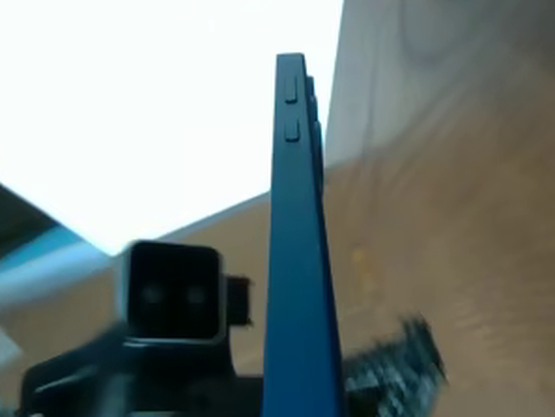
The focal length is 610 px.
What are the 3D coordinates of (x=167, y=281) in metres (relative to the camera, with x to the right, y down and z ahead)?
(-0.044, 0.030, 0.245)

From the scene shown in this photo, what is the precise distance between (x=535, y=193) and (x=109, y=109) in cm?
37.5

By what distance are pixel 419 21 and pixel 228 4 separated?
147mm

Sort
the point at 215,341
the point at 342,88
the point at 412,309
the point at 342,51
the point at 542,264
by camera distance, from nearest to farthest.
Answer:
the point at 215,341 < the point at 542,264 < the point at 342,51 < the point at 342,88 < the point at 412,309

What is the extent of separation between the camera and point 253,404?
218mm

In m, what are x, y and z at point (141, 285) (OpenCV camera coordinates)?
(-0.054, 0.031, 0.241)

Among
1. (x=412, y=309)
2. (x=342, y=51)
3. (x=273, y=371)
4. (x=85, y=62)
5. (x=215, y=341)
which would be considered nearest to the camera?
(x=273, y=371)

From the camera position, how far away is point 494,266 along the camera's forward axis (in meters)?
0.433

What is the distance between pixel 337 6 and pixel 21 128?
0.955ft

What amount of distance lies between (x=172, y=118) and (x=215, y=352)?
1.314 feet

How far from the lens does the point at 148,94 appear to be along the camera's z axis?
0.551 metres

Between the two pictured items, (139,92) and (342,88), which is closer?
(139,92)

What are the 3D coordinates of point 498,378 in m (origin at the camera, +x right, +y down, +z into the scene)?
(0.195, 0.150, 0.519)

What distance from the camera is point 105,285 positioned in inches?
36.83

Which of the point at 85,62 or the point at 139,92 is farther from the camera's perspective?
the point at 139,92

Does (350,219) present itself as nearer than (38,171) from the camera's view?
No

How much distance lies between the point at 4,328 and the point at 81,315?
113 millimetres

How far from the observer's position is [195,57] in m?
0.516

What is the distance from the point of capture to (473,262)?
0.466m

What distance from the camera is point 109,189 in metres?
0.716

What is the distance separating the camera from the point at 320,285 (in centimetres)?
9.1

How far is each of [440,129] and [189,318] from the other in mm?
262

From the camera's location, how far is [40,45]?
1.467ft
